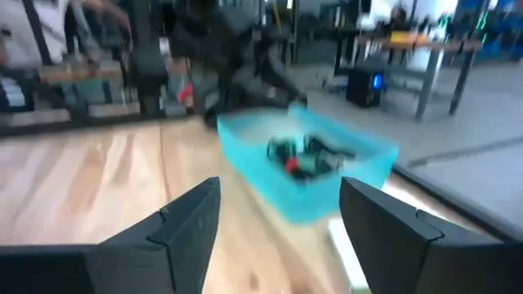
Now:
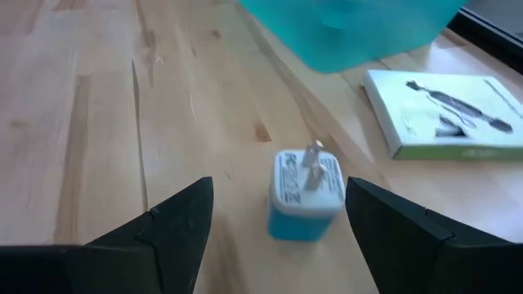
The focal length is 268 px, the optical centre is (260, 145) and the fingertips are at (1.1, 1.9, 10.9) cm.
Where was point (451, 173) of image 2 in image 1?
out of view
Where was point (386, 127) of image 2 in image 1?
[344, 272]
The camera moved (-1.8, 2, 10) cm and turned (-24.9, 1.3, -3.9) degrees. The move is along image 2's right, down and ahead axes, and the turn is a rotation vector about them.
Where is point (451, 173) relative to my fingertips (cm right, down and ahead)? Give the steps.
In image 1: out of view, so can't triangulate
Depth ~ 17.3 cm
Right of the camera ~ 12.5 cm
Down from the camera ~ 1.8 cm
From the fingertips = (right, down, depth) - fingertips = (12.5, 1.8, 17.3) - (1.1, 1.9, 10.9) = (11.4, -0.1, 6.4) cm
Would closing now pinch that exact spot? no
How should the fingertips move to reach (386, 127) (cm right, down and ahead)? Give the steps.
In image 1: (344, 272)
Lens distortion: small
With the camera's turn undone = (344, 272) rotated by (24.9, -1.3, 3.9) degrees = (325, 151)
Shift in x = 325 - 386 = -61 px
Pixels from centre = 325 - 260 = 65 px
Depth = (focal length * move right - pixels from centre * move ahead) / shift = (268 * (-1.8) - 65 * 10) / (-61) = (-482.4 - 650) / (-61) = -1132.4 / (-61) = 18.6 cm
Right of the camera = (x - centre x) * depth / focal length = (386 - 260) * 18.6 / 268 = 8.7 cm
Down from the camera = (y - centre y) * depth / focal length = (127 - 145) * 18.6 / 268 = -1.2 cm
From the fingertips = (right, down, depth) - fingertips = (8.7, -1.2, 18.6) - (1.1, 1.9, 10.9) = (7.6, -3.1, 7.7) cm
Would closing now pinch that exact spot? no
